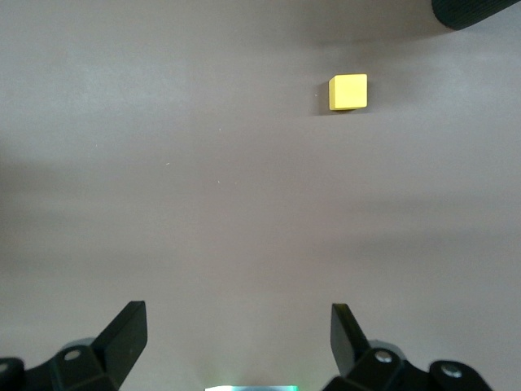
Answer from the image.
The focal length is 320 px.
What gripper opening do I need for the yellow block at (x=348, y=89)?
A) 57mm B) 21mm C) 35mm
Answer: A
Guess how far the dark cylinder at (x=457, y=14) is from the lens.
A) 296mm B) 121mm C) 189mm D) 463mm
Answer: D
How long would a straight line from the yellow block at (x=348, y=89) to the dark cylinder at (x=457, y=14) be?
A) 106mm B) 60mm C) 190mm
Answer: C
